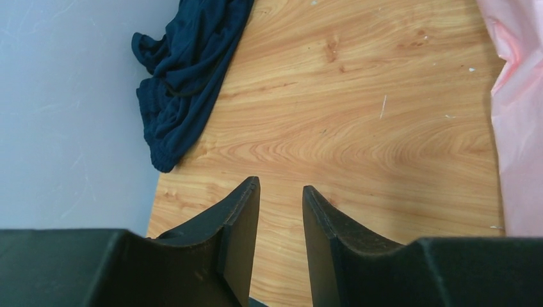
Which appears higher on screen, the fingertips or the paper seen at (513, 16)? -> the paper seen at (513, 16)
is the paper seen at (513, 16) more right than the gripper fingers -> yes
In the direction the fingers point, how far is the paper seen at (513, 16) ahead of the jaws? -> 5.1 inches
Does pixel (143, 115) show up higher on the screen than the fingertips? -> yes
